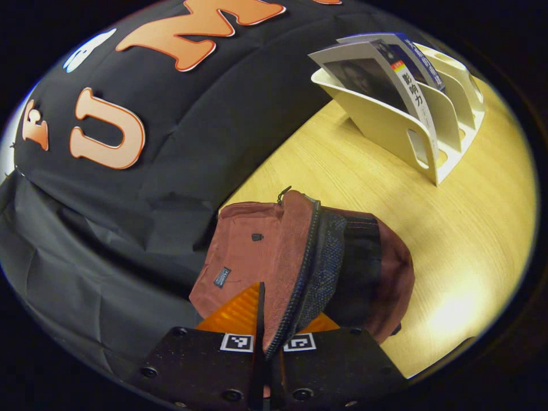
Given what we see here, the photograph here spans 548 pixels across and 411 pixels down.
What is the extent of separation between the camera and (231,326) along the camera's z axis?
0.07m

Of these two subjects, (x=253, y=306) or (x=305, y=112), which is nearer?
(x=253, y=306)

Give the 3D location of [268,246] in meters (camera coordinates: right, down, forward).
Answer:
(-0.010, 0.081, 0.312)

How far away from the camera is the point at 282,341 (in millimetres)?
64

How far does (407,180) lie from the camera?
0.841 feet

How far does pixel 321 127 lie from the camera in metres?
0.47

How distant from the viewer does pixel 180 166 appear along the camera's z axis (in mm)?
517

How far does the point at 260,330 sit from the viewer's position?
7.5cm

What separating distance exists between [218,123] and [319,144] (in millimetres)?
281

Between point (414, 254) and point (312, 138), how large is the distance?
41.8cm

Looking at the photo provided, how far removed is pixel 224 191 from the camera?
66.4 centimetres

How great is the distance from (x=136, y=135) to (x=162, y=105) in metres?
0.13

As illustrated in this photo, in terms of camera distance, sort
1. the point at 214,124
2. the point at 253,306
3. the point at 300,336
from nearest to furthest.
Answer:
the point at 300,336
the point at 253,306
the point at 214,124

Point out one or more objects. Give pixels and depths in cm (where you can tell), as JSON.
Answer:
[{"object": "schoolbag", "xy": [262, 251], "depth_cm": 31.2}, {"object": "bookshelf", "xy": [410, 134]}]

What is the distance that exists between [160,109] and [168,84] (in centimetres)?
8.5

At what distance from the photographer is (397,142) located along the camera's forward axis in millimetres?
227

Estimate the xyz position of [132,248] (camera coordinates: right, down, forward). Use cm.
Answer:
(-57.7, 19.8, 56.8)

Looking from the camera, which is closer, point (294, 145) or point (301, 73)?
point (301, 73)
